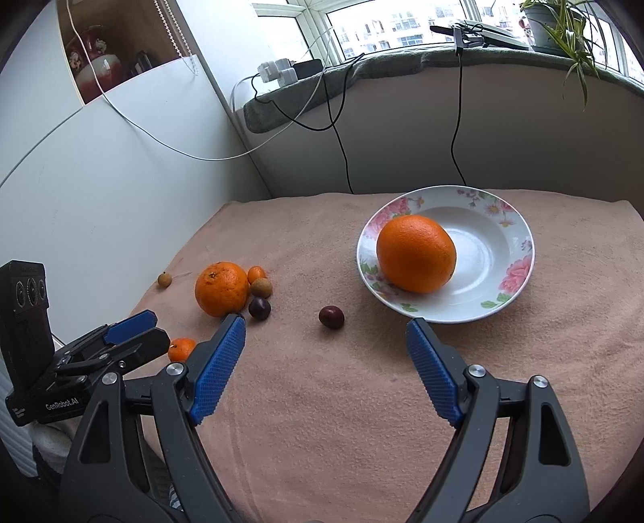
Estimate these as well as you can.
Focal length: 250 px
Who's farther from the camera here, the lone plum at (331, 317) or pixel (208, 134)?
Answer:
pixel (208, 134)
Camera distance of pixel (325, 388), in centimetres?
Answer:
18.5
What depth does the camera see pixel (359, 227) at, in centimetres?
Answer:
32.3
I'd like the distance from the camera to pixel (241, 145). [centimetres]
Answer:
58.7
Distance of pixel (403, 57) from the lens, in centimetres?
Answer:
30.5
